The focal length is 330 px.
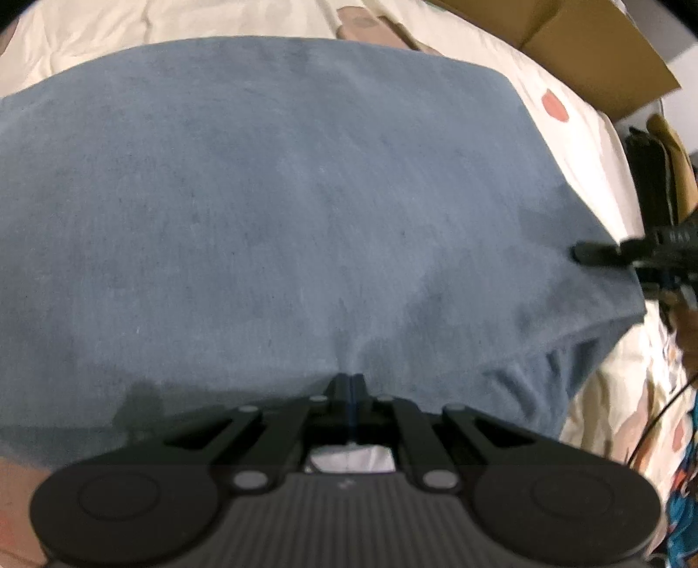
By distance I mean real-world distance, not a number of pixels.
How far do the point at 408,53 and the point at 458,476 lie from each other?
0.307 metres

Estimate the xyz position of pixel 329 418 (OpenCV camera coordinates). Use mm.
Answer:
(-7, 37, 92)

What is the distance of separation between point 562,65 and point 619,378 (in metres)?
0.463

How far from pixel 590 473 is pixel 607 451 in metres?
0.303

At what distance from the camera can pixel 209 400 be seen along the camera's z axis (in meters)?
0.118

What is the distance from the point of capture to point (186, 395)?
0.114 meters

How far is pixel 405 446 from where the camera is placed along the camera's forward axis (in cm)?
7.4

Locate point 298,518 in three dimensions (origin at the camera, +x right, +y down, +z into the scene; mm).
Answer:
(-9, 40, 47)

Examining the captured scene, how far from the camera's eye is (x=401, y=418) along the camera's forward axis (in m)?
0.089

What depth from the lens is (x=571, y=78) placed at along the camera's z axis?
1.131ft

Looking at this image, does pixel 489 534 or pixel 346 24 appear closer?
pixel 489 534

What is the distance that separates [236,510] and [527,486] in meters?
0.058

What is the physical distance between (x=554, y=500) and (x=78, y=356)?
165 mm

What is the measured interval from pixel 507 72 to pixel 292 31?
0.276 meters

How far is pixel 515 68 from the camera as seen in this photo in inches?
12.49

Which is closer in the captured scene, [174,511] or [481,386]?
[174,511]

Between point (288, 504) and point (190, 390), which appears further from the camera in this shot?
point (190, 390)

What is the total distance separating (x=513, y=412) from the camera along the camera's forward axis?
168 mm

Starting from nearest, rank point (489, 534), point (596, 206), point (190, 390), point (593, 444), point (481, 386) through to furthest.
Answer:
point (489, 534) → point (190, 390) → point (481, 386) → point (593, 444) → point (596, 206)

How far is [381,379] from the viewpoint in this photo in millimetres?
145

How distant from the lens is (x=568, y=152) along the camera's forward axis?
0.305 metres

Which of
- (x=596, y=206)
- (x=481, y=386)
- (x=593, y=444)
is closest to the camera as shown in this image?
(x=481, y=386)

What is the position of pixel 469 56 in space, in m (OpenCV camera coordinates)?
(0.139, -0.284, 0.285)
